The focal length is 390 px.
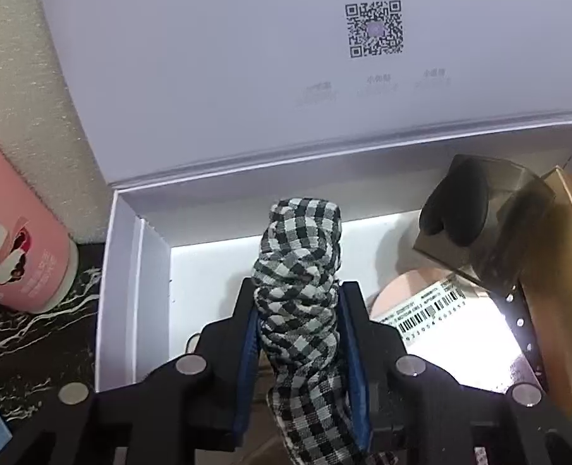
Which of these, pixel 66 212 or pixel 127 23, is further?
pixel 66 212

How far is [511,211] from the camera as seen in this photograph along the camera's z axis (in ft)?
0.39

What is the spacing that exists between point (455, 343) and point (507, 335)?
20 mm

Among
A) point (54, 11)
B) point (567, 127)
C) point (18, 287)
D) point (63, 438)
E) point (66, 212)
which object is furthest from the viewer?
point (66, 212)

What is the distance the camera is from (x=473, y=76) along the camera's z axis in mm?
122

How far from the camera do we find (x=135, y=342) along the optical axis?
143 millimetres

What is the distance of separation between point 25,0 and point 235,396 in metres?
0.15

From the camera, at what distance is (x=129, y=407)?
72mm

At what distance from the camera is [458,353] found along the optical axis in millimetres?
119

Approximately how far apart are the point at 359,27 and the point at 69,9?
100 millimetres

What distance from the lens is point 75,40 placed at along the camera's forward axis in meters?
0.11

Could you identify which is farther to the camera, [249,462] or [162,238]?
[162,238]

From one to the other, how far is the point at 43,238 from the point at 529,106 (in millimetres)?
233

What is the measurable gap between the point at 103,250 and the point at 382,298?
0.515 feet

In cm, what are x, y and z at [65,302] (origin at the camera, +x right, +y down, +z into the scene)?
(-12.7, 4.3, 19.7)

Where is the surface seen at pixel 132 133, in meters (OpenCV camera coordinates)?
(-0.058, -0.036, 0.135)

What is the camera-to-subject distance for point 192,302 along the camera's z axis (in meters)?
0.18

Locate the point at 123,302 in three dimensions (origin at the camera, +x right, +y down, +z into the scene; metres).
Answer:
(-0.064, 0.029, 0.143)

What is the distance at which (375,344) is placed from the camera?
9.1cm

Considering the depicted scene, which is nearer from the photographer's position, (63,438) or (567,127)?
(63,438)

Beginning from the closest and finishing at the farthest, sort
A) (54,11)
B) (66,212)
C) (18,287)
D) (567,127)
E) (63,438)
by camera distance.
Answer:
(63,438), (54,11), (567,127), (18,287), (66,212)

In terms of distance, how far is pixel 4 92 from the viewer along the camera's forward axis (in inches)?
4.92

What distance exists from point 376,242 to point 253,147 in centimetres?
7.8
